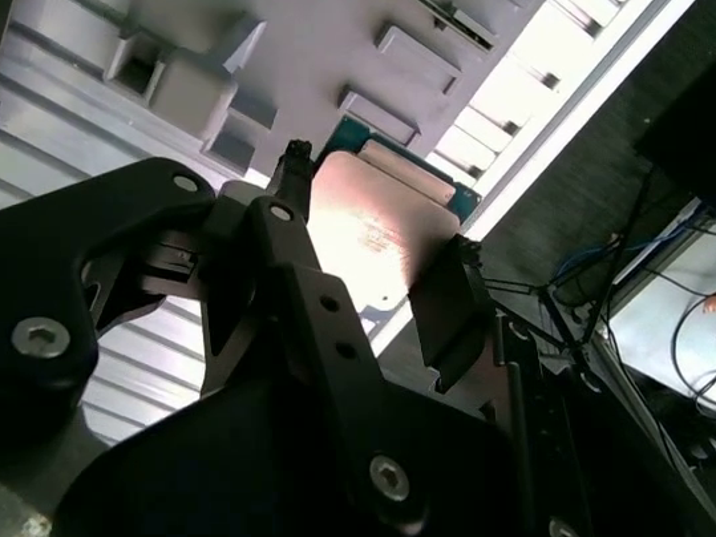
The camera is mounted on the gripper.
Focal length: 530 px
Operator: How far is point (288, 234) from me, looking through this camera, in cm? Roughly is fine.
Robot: ~10 centimetres.
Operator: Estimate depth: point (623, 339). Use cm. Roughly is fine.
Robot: ~144 centimetres.
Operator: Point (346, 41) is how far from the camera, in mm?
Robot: ~334 millimetres.
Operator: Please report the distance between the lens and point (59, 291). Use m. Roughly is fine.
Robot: ~0.07 metres.
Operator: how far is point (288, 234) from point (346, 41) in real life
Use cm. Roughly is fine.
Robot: ~27 centimetres.
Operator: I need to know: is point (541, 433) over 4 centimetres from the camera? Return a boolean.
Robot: True
